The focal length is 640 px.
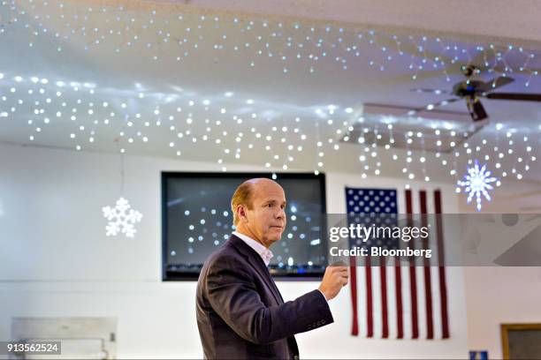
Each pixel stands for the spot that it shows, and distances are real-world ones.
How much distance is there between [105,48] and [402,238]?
2668 millimetres

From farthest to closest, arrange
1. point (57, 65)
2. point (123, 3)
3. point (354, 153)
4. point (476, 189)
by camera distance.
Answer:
point (354, 153) > point (476, 189) > point (57, 65) > point (123, 3)

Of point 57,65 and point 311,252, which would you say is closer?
point 57,65

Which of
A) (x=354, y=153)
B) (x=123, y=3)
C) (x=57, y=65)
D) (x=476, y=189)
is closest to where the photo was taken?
(x=123, y=3)

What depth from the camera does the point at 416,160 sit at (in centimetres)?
652

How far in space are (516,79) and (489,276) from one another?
3480 millimetres

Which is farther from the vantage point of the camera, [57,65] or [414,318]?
[414,318]

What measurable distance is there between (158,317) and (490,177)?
381 cm

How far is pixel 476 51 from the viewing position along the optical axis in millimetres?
4137

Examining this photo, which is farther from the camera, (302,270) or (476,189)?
(302,270)

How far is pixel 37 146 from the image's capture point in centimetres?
701

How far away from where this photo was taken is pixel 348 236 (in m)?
2.47

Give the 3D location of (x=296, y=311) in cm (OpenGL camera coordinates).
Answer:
(7, -36, -176)

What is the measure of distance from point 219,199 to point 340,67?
3105 millimetres

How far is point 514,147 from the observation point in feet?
17.4

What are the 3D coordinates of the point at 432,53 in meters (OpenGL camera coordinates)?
(1.06, 0.83, -4.20)

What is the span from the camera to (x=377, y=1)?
3.41 metres

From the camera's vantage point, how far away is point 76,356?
6.88 m

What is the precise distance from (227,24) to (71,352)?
4.53 meters

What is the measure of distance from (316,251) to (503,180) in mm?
2327

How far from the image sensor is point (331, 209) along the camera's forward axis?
746 centimetres

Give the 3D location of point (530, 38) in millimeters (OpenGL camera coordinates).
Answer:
(1434, 781, -3533)

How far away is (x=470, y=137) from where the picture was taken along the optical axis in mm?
5730
